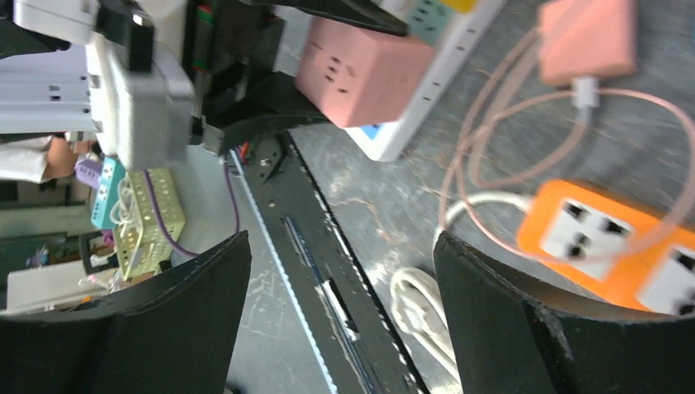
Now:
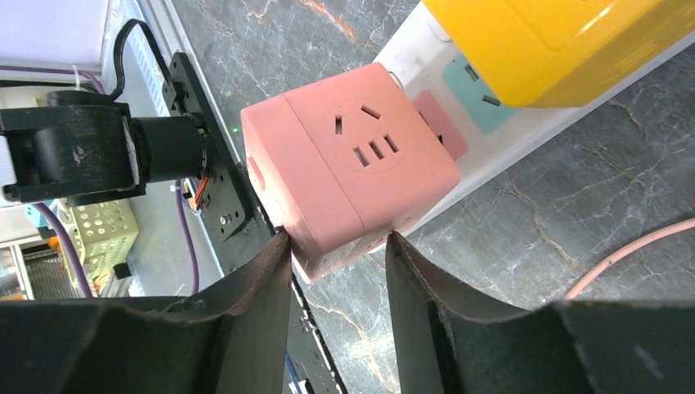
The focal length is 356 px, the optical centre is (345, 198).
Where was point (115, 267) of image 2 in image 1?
[161, 263]
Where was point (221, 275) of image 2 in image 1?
[259, 221]
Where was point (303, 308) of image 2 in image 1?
[326, 211]
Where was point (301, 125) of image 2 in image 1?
out of view
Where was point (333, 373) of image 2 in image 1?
[350, 258]
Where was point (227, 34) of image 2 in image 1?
hidden
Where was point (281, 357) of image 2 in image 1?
on the gripper
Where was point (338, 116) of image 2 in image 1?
out of view
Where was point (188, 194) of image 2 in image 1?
[233, 163]
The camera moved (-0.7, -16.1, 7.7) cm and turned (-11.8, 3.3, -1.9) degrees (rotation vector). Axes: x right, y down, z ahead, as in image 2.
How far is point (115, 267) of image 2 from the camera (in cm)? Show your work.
In image 1: (161, 263)
Lens distortion: small
With the camera's turn undone = (161, 263) rotated by (11.8, -3.3, 1.9) degrees = (136, 183)
Parallax in y = 183 - 267 = -84 px
Pixels from centre = 183 - 198 = -15 px
Depth = (focal length × move down - pixels from centre × move ahead) / parallax = (356 × (-16.1) - (-15) × 7.7) / (-84) = (-5731.6 - (-115.5)) / (-84) = -5616.1 / (-84) = 66.9 cm
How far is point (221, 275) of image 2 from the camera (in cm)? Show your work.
In image 1: (259, 221)
Lens distortion: small
With the camera's turn undone = (259, 221) rotated by (11.8, -3.3, 1.9) degrees = (237, 144)
Parallax in y = 144 - 275 = -131 px
Pixels from centre = 144 - 198 = -54 px
Depth = (focal length × move down - pixels from centre × move ahead) / parallax = (356 × (-16.1) - (-54) × 7.7) / (-131) = (-5731.6 - (-415.8)) / (-131) = -5315.8 / (-131) = 40.6 cm
